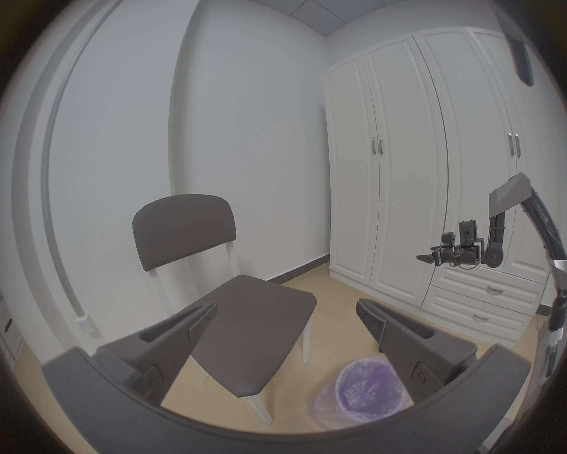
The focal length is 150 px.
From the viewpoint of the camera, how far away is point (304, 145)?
119.3 cm

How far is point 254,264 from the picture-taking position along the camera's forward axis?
112.5 cm

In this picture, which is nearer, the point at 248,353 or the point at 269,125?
the point at 248,353

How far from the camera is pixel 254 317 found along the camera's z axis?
408 millimetres

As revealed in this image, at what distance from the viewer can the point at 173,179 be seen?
0.72m

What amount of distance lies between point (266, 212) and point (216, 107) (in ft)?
2.62

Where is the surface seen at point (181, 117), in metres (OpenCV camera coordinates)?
(-0.595, -0.645, 0.658)

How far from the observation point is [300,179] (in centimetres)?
122.9

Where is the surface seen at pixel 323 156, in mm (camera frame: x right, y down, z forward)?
(371, -672, 1333)

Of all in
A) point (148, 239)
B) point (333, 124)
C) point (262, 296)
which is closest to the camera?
point (148, 239)

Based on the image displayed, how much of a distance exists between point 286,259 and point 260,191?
0.61 metres

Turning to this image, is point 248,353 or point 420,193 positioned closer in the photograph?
point 248,353

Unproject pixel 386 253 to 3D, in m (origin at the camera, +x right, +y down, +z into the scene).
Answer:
(0.668, 0.160, 0.872)

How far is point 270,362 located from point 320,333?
63.5cm

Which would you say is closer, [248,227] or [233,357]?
[233,357]

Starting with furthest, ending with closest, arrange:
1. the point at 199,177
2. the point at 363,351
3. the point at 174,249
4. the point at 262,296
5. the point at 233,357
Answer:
the point at 199,177 → the point at 363,351 → the point at 262,296 → the point at 174,249 → the point at 233,357

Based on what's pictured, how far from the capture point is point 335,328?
2.586 ft

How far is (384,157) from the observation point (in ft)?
2.50

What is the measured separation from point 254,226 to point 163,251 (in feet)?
2.32

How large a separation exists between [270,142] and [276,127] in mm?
139

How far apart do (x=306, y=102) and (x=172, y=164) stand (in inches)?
46.98

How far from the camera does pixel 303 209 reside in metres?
1.30

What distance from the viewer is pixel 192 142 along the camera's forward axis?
74.0cm
